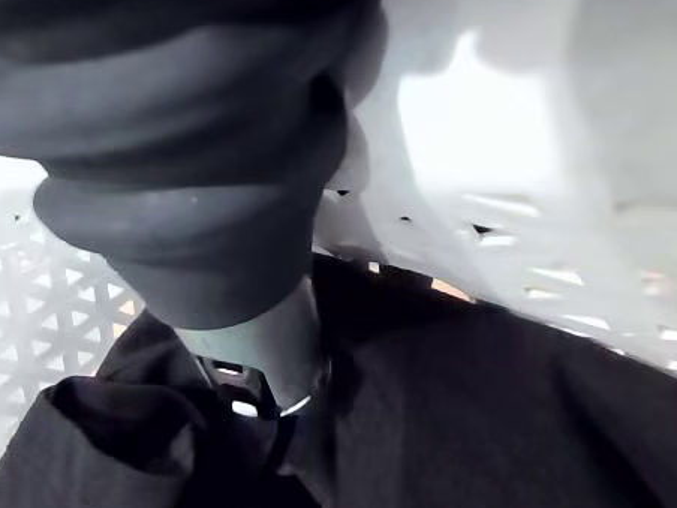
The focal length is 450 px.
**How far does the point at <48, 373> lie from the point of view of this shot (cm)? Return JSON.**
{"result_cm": 16.5}

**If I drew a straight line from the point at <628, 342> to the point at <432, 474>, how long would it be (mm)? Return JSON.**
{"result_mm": 42}

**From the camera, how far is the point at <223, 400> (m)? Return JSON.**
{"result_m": 0.097}

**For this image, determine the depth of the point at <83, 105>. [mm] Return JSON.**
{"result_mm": 46}

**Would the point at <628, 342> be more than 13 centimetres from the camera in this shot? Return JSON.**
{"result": false}

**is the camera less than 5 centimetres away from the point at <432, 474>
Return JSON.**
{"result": false}

